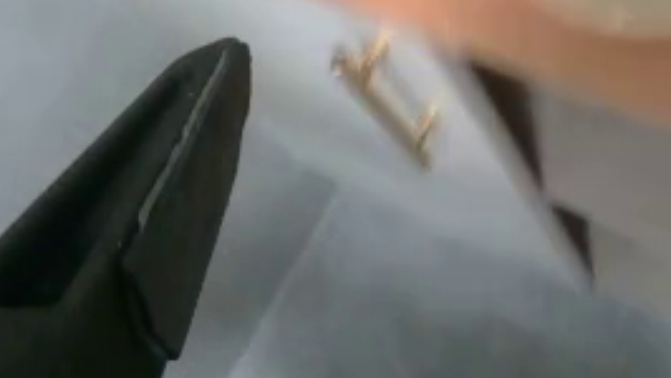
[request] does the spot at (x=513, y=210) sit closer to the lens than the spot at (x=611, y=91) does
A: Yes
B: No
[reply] B
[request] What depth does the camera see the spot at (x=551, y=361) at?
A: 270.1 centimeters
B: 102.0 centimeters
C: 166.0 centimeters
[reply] B
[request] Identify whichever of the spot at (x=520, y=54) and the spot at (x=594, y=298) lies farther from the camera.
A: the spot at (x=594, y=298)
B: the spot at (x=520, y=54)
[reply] A
